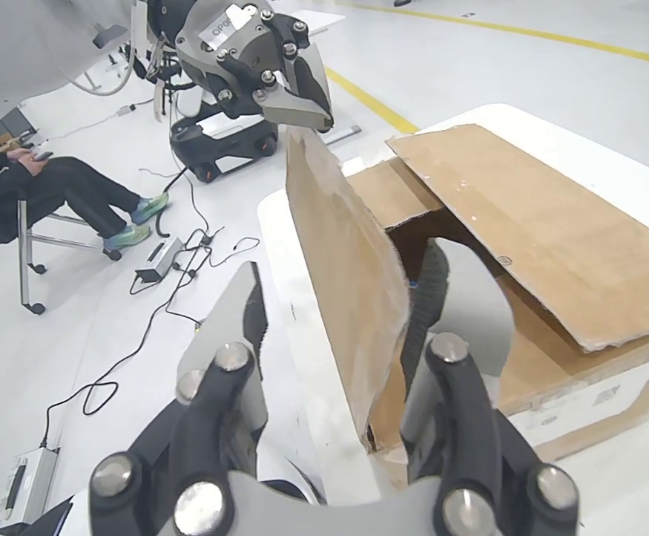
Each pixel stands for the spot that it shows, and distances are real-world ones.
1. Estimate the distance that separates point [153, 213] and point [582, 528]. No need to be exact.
The estimated distance from point [582, 528] to point [153, 213] is 220 centimeters.
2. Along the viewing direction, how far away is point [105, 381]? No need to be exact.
Point [105, 381] has a depth from the camera of 135 centimeters.
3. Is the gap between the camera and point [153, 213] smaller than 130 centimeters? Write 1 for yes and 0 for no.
0
